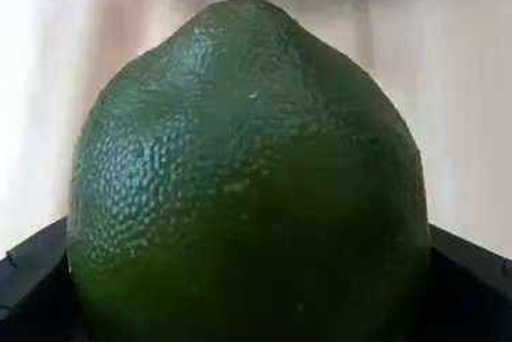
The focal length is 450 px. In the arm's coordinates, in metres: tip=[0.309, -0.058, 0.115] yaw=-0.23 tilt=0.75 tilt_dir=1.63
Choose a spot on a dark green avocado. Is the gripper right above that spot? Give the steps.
Dark green avocado: at (249, 197)
Where the gripper would land: (249, 223)
Gap right in the image ≈ 0.009 m
Gap up in the image ≈ -0.006 m (measured parallel to the ground, though from here the point appears above the landing spot)
Image right, in the arm's axes = (cos(yaw), sin(yaw)) = (cos(-0.23), sin(-0.23)) = (0.974, -0.228)
Image up, in the arm's axes = (-sin(yaw), cos(yaw)) = (0.228, 0.974)
Move = gap right * image right + gap up * image up = 0.009 * (0.974, -0.228) + (-0.006) * (0.228, 0.974) = (0.007, -0.008) m
Goal = tip + move = (0.309, -0.058) + (0.007, -0.008) = (0.316, -0.066) m
Length of the move = sqrt(0.007^2 + (-0.008)^2) = 0.011 m
Lined up (within 0.02 m)? 0.011 < 0.02, so yes
